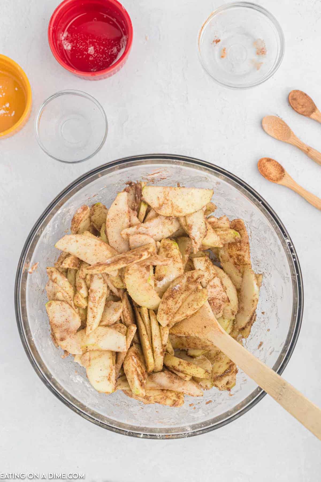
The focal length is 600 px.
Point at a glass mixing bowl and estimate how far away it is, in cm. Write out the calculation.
Location: (259, 342)
Endpoints: (26, 353), (292, 245)
Span in pixels = sqrt((292 - 26)^2 + (353 - 245)^2) = 287 px
True span: about 26.9 cm
Distance = focal length * true span / span in pixels = 600 * 26.9 / 287 = 56.2 cm
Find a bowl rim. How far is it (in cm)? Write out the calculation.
Location: (166, 161)
Endpoints: (62, 402), (248, 185)
Span in pixels = sqrt((248 - 62)^2 + (402 - 185)^2) = 286 px
True span: about 26.4 cm
Distance = focal length * true span / span in pixels = 600 * 26.4 / 286 = 55.4 cm
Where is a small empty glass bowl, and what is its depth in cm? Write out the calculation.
Location: (71, 127)
Endpoints: (68, 161), (74, 90)
Span in pixels = sqrt((74 - 68)^2 + (161 - 90)^2) = 71 px
True span: about 7.4 cm
Distance = focal length * true span / span in pixels = 600 * 7.4 / 71 = 62.5 cm
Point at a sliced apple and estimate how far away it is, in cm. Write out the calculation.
Location: (176, 199)
Endpoints: (143, 198), (210, 200)
Span in pixels = sqrt((210 - 143)^2 + (200 - 198)^2) = 67 px
True span: about 6.0 cm
Distance = focal length * true span / span in pixels = 600 * 6.0 / 67 = 53.7 cm
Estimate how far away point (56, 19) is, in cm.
59.7
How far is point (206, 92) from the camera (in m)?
0.620
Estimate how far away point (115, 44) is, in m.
0.611
